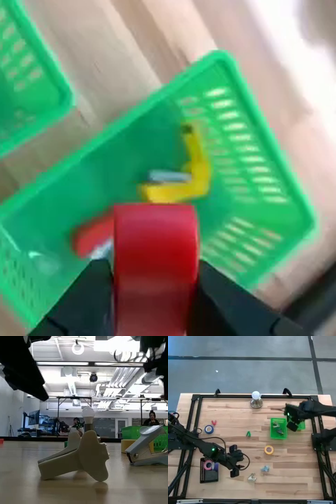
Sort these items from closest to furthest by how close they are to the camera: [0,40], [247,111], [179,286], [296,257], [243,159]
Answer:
[179,286], [0,40], [247,111], [243,159], [296,257]

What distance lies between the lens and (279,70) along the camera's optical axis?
316mm

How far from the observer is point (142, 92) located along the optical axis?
10.73 inches

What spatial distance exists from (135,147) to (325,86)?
152 mm

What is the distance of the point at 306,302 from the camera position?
1.087 feet

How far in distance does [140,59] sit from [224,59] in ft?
0.206

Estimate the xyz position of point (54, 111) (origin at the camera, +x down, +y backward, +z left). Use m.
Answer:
(-0.024, -0.193, 0.049)

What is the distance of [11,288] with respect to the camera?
19.7 cm

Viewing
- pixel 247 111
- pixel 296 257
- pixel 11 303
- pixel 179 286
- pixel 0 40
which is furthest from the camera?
pixel 296 257

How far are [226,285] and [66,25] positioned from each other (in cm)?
20.2

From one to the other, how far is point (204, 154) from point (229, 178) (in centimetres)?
2.4

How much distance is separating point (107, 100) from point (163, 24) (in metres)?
0.057

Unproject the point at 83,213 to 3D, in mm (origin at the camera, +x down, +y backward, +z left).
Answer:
(26, -257, 49)

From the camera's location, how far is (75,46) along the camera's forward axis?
0.829 ft

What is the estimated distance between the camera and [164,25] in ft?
0.905

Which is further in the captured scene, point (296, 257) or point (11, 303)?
point (296, 257)

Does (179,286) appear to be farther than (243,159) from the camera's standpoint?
No

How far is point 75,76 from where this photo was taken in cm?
25.4

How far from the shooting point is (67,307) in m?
0.076

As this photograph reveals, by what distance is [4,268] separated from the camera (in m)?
0.206

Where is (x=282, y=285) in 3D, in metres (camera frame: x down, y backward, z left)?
(0.085, -0.332, -0.081)

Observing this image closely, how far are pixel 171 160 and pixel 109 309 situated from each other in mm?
201

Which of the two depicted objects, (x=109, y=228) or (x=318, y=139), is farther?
(x=318, y=139)
